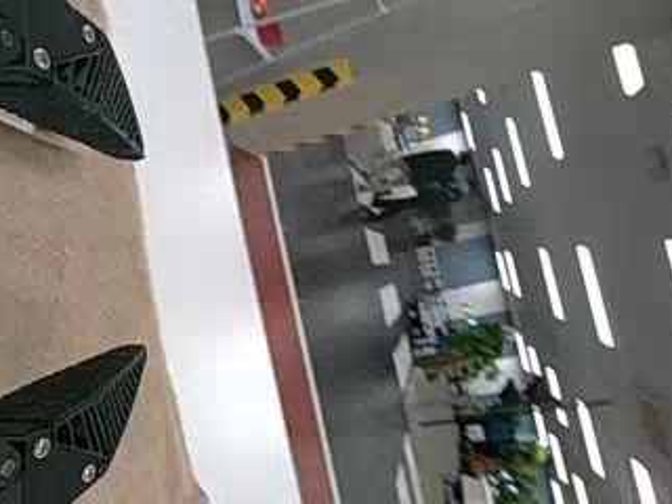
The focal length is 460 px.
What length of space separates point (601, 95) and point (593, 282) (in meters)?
2.39

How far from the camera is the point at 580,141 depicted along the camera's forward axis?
504.7 centimetres

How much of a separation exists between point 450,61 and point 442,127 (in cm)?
800.2

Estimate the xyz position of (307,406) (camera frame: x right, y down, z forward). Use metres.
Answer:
(-0.189, 1.006, 2.966)

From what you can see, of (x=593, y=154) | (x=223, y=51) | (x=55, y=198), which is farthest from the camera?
(x=593, y=154)

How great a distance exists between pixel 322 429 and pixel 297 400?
16.81 inches

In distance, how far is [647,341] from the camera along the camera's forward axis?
453.6 centimetres

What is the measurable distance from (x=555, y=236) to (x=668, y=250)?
3522 millimetres

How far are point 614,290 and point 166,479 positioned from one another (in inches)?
227.05

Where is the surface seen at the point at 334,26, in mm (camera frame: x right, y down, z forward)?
(-7, -1035, 2078)

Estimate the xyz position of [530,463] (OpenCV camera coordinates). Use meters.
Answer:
(4.397, 4.798, 10.515)

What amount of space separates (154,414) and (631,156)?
4563 mm

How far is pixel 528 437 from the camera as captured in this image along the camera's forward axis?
10.68m

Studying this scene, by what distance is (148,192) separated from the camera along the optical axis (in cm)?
36.8

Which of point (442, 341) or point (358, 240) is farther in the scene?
point (442, 341)

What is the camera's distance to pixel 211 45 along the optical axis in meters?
2.19

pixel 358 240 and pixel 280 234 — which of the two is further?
pixel 358 240

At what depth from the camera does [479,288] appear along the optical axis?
11.26 meters

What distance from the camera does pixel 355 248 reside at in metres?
5.65

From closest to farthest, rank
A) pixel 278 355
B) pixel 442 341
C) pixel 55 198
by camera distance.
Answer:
pixel 55 198, pixel 278 355, pixel 442 341

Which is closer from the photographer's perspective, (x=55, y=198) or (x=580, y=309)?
(x=55, y=198)

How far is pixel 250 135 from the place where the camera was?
8.334 feet

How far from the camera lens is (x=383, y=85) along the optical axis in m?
2.26
